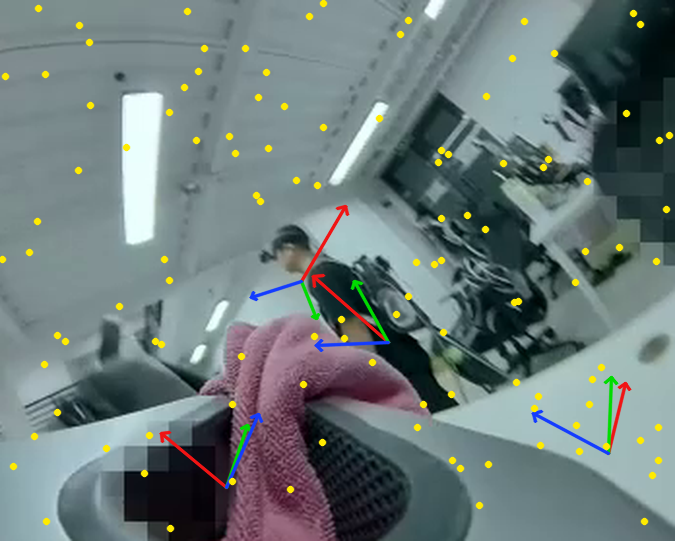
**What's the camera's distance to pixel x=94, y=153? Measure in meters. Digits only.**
1.44

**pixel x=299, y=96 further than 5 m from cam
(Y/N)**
N

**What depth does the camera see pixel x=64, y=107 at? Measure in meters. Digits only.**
1.06

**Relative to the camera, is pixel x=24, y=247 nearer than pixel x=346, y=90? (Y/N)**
Y

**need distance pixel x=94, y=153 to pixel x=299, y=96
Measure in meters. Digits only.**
1.98

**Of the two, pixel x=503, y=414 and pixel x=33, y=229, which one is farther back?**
pixel x=33, y=229

